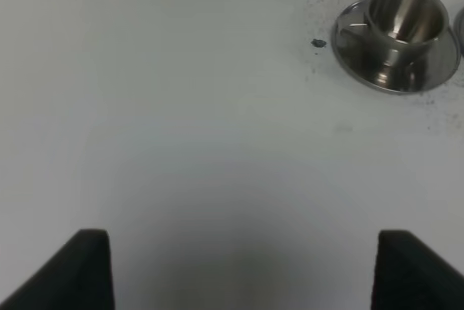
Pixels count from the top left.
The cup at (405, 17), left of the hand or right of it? right
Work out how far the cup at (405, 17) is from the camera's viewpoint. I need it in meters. 0.450
